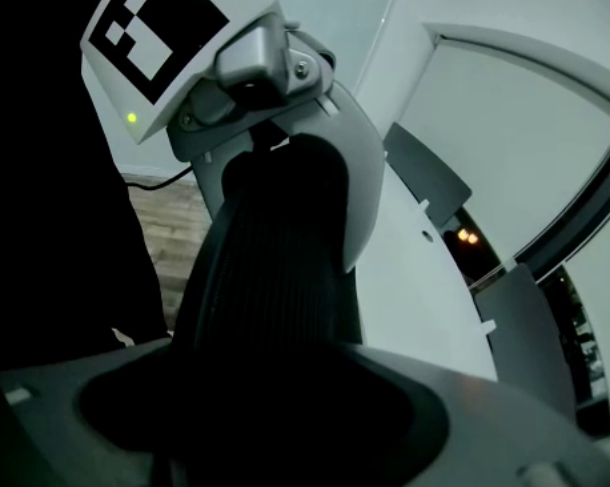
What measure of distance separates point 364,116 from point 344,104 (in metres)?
0.011

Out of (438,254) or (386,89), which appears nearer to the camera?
(438,254)

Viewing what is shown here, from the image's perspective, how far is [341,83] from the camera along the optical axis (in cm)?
126.9

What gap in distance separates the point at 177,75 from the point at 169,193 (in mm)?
1806

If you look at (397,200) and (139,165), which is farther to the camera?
(139,165)

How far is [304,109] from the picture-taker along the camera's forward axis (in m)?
0.084

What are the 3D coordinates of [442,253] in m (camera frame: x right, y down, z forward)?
(0.623, 0.045, 0.855)

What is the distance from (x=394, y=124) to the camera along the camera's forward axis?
1.270 m

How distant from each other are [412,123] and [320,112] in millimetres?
1707

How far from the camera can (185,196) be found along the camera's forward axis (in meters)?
1.492

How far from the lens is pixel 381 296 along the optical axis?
0.573m

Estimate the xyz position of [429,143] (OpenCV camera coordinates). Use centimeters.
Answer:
(85.3, -64.9, 120.4)

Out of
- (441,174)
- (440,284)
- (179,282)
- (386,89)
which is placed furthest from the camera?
(386,89)

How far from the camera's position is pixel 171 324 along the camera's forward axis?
922 millimetres

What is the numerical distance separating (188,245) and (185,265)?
16.3 cm

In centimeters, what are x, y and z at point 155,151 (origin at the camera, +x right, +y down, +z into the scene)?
(-125.0, -81.6, 131.4)

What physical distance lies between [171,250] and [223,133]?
1372 millimetres

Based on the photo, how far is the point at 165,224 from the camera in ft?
4.125

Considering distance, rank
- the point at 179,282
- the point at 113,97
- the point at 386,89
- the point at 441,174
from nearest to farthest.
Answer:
the point at 113,97, the point at 441,174, the point at 179,282, the point at 386,89

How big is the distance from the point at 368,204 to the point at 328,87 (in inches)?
2.39

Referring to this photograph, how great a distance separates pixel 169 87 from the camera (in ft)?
0.190

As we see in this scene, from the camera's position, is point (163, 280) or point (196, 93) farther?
point (163, 280)

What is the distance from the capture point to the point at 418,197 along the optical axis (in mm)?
1089
